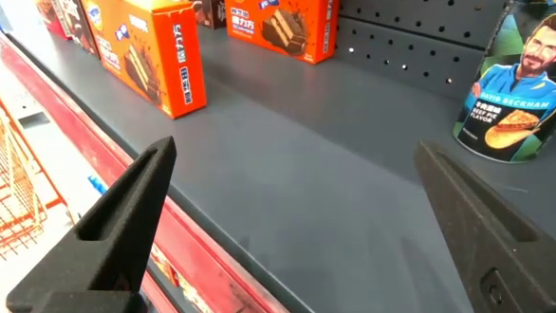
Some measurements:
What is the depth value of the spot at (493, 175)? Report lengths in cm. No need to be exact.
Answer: 24 cm
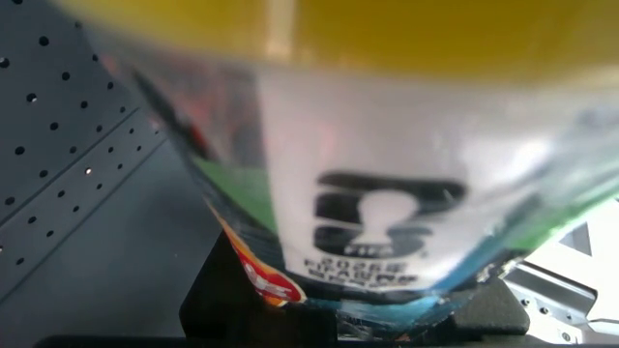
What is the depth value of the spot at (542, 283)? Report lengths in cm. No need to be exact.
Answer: 33 cm
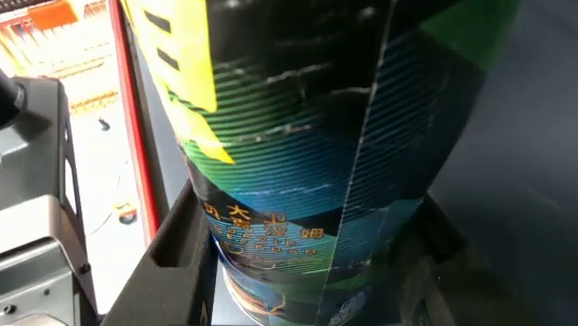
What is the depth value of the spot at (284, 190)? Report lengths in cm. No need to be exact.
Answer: 6 cm
